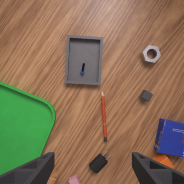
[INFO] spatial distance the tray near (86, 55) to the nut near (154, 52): 6.6 inches
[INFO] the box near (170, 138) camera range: 14.9 inches
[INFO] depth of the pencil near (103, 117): 15.4 inches
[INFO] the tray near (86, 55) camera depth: 15.4 inches
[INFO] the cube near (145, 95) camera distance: 15.0 inches
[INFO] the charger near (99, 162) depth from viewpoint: 15.0 inches
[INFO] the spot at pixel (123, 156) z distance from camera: 15.8 inches
